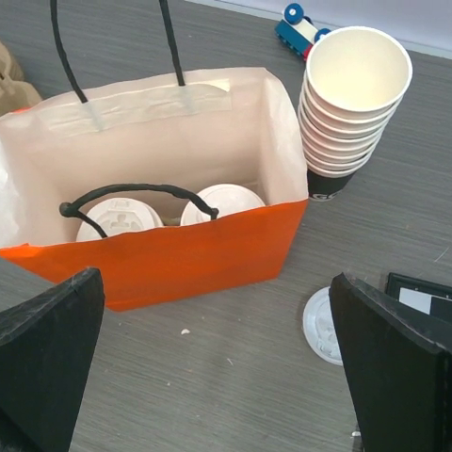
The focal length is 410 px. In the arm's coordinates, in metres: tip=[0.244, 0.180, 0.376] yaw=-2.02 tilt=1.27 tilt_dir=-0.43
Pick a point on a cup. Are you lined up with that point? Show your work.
Cup: pixel (357, 61)
Spot straight below the gripper: (240, 362)
Offset right in the picture ~ 0.114 m
Offset up in the picture ~ 0.239 m
Picture right, in the arm's axes = (cos(yaw), sin(yaw)) = (cos(-2.02), sin(-2.02)) = (-0.434, -0.901)
Picture up, in the arm's axes = (-sin(yaw), cos(yaw)) = (0.901, -0.434)
Move = offset right * picture right + offset up * picture up = 0.114 * (-0.434, -0.901) + 0.239 * (0.901, -0.434) = (0.166, -0.206) m
Target = tip + move = (0.244, 0.180) + (0.166, -0.206) = (0.410, -0.026) m
Distance to move = sqrt(0.166**2 + (-0.206)**2) = 0.265 m
Lined up (within 0.02 m)? 0.265 >= 0.02, so no
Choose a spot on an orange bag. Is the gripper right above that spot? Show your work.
Orange bag: pixel (204, 134)
Spot straight below the gripper: (240, 362)
Offset right in the picture ~ -0.025 m
Offset up in the picture ~ 0.185 m
Picture right, in the arm's axes = (cos(yaw), sin(yaw)) = (cos(-2.02), sin(-2.02)) = (-0.434, -0.901)
Picture up, in the arm's axes = (-sin(yaw), cos(yaw)) = (0.901, -0.434)
Move = offset right * picture right + offset up * picture up = -0.025 * (-0.434, -0.901) + 0.185 * (0.901, -0.434) = (0.178, -0.058) m
Target = tip + move = (0.244, 0.180) + (0.178, -0.058) = (0.422, 0.122) m
Distance to move = sqrt(0.178**2 + (-0.058)**2) = 0.187 m
Lined up (within 0.02 m)? 0.187 >= 0.02, so no
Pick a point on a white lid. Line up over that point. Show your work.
White lid: pixel (318, 324)
Spot straight below the gripper: (240, 362)
Offset right in the picture ~ 0.094 m
Offset up in the picture ~ 0.042 m
Picture right, in the arm's axes = (cos(yaw), sin(yaw)) = (cos(-2.02), sin(-2.02)) = (-0.434, -0.901)
Picture up, in the arm's axes = (-sin(yaw), cos(yaw)) = (0.901, -0.434)
Move = offset right * picture right + offset up * picture up = 0.094 * (-0.434, -0.901) + 0.042 * (0.901, -0.434) = (-0.003, -0.103) m
Target = tip + move = (0.244, 0.180) + (-0.003, -0.103) = (0.241, 0.077) m
Distance to move = sqrt((-0.003)**2 + (-0.103)**2) = 0.103 m
Lined up before moving (within 0.02 m)? 0.103 >= 0.02, so no
